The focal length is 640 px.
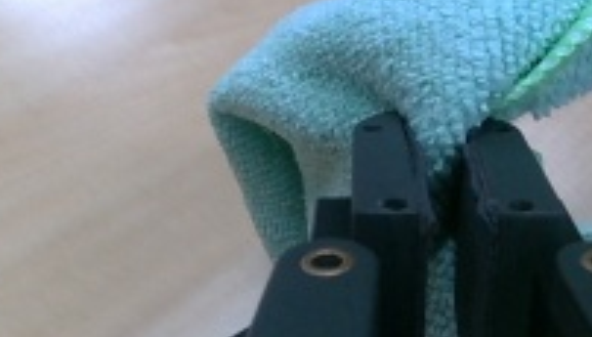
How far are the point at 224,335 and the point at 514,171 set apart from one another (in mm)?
143

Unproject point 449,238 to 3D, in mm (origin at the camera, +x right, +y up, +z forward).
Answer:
(25, -11, 101)

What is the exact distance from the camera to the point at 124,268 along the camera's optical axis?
0.226 metres

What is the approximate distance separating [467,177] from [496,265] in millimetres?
17

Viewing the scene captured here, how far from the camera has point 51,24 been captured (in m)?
0.297

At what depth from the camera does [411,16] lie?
113 mm

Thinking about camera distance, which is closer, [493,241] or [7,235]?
[493,241]

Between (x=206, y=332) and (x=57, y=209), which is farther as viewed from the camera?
(x=57, y=209)

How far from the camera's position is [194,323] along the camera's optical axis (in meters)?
0.213

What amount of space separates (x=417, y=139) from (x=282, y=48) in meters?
0.042

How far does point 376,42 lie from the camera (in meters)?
0.114

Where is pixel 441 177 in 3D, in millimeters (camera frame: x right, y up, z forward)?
(24, -1, 101)

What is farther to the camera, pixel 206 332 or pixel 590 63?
pixel 206 332

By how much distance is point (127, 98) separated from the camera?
27.1 cm

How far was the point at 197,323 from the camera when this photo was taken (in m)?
0.213

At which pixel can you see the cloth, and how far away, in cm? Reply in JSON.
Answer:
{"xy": [473, 30], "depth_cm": 10.6}

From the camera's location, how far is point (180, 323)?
21.3 cm

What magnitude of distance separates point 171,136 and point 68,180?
0.040 m
